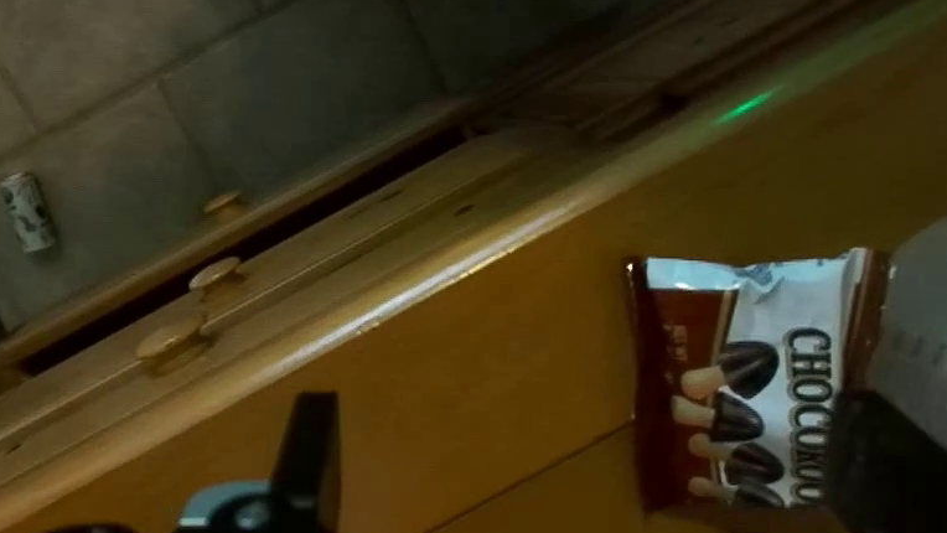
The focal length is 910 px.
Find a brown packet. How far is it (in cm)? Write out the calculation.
Position in the image: (754, 332)
Edge pixels: (754, 266), (765, 506)
Apparent size = sqrt((765 - 754)^2 + (506 - 266)^2) = 240 px
Actual size ≈ 8.6 cm
Distance from the camera = focal length * actual size / apparent size = 910 * 8.6 / 240 = 32.6 cm
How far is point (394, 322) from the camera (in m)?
0.320
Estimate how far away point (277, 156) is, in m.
1.180
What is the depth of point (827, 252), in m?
0.332
